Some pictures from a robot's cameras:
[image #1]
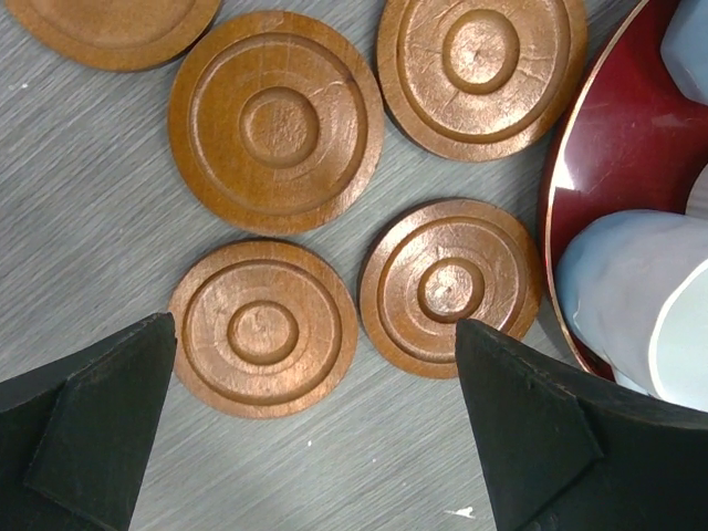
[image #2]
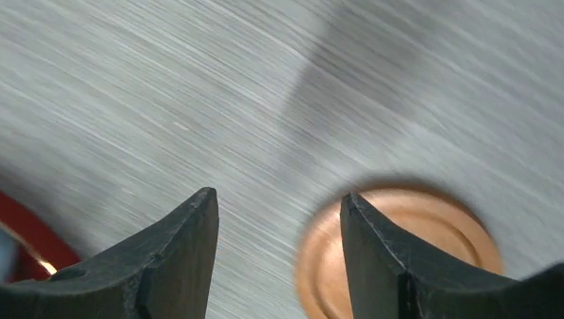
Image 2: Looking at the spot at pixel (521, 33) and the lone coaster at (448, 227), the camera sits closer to the spot at pixel (521, 33).
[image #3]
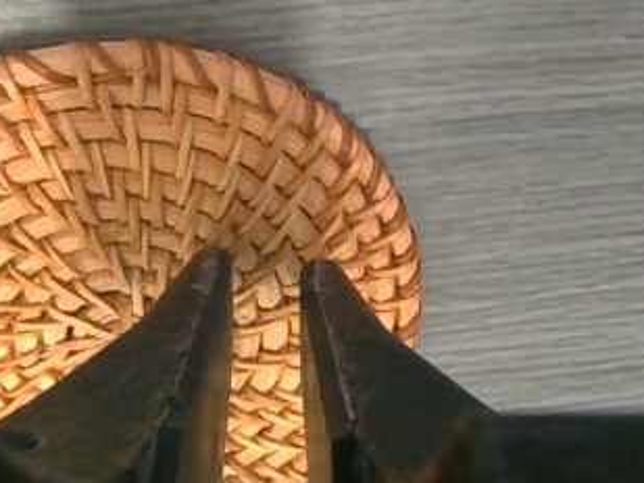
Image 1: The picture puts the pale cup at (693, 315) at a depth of 258 mm.
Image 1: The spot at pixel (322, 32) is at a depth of 230 mm.
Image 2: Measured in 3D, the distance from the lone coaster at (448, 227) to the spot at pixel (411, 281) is 153 mm.
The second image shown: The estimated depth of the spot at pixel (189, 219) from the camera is 111 mm.
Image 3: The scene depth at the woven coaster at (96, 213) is 140 mm.
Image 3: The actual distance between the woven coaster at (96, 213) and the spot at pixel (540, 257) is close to 82 mm.
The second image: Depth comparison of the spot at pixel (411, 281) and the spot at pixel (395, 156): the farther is the spot at pixel (395, 156).
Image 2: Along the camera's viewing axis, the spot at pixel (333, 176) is 218 mm out.
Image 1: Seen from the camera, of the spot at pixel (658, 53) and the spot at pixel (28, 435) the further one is the spot at pixel (658, 53).
